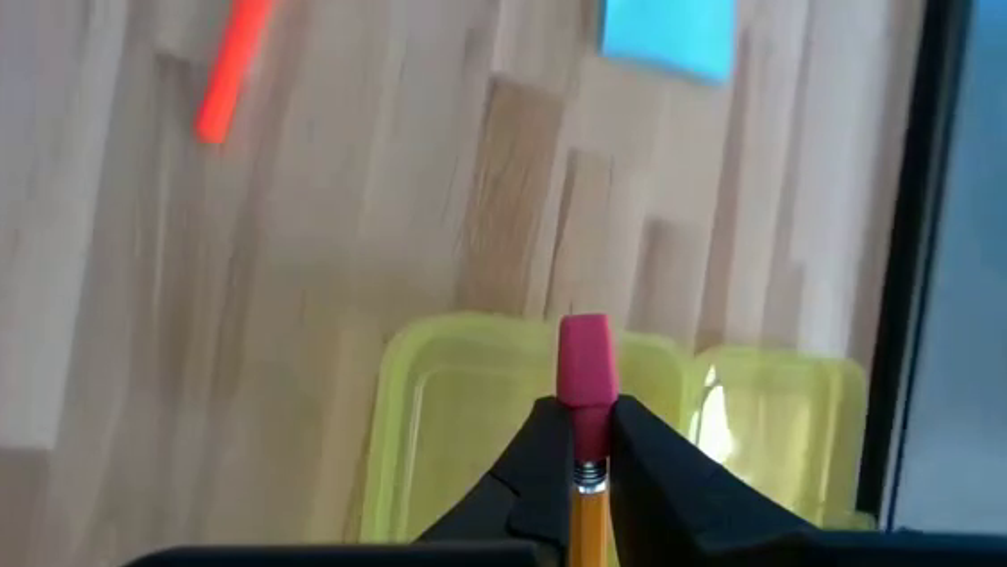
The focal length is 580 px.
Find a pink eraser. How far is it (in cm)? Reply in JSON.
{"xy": [587, 372], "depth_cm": 10.3}
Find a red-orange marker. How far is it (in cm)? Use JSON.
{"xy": [219, 95], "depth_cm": 20.8}
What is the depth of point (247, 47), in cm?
21.2
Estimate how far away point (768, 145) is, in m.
0.320
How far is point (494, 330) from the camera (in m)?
0.261
